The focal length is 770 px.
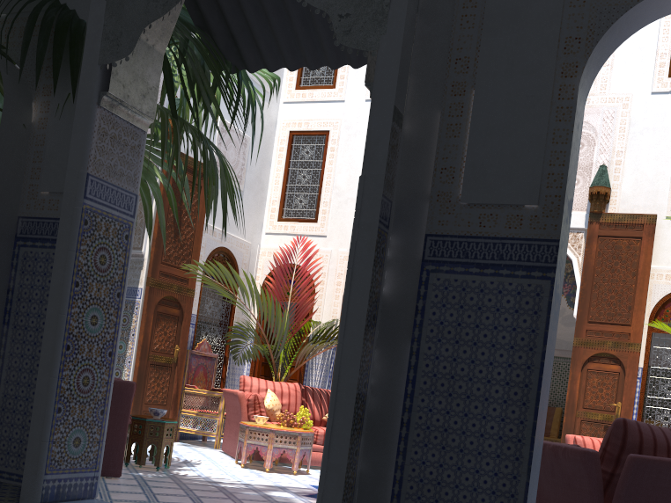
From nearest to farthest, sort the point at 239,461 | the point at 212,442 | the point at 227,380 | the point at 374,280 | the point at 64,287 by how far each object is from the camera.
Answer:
the point at 374,280 < the point at 64,287 < the point at 239,461 < the point at 212,442 < the point at 227,380

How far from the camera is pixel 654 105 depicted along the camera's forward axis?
6.97 meters

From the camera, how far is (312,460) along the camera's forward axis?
6.10 metres

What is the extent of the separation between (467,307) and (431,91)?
0.76m

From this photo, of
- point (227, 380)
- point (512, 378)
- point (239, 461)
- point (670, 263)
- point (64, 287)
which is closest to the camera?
point (512, 378)

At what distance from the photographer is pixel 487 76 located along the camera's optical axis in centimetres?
263

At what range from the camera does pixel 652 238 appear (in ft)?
21.8

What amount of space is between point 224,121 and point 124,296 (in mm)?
1022

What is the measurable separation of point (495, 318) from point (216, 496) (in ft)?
7.17

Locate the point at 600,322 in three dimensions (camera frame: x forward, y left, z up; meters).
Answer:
(6.65, -2.33, -0.61)

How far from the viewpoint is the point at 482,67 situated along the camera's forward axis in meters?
2.65

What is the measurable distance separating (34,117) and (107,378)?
121 centimetres

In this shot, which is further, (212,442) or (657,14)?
(212,442)

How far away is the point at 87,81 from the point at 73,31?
54cm

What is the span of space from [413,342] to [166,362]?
4.69m

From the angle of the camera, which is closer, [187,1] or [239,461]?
[187,1]

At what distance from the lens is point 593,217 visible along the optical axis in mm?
6895

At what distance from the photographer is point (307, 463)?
6.08 m

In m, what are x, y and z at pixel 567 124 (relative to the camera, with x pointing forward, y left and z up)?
(2.49, -0.73, 0.40)

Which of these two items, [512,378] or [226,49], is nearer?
[512,378]

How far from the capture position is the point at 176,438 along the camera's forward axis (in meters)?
6.96

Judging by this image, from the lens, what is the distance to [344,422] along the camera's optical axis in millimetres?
2273

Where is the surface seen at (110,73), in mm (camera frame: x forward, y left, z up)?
(3030, 820, 638)
